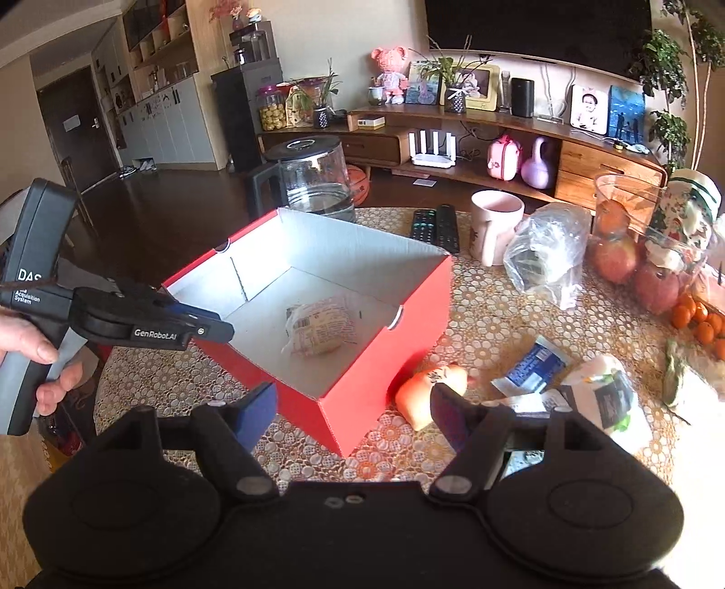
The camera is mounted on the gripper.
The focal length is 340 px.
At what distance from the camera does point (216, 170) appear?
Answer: 2.808 meters.
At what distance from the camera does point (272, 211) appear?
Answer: 0.477 meters.
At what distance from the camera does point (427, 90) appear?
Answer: 1.630 meters.
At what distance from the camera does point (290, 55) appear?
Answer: 1.968 meters.
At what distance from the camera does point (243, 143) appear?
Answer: 2.347 meters.
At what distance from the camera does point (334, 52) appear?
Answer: 1.784 meters.
